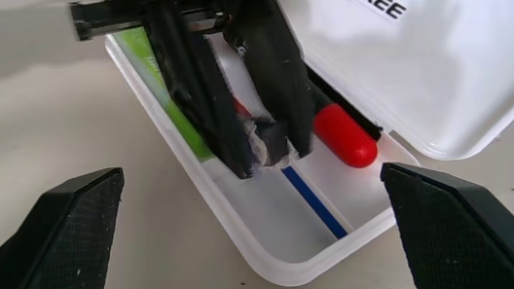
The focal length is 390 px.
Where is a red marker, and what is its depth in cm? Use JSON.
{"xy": [338, 129], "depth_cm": 17.9}
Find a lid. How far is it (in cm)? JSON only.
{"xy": [414, 11], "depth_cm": 17.0}
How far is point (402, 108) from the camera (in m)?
0.177
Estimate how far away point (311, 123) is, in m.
0.142
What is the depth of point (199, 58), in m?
0.137
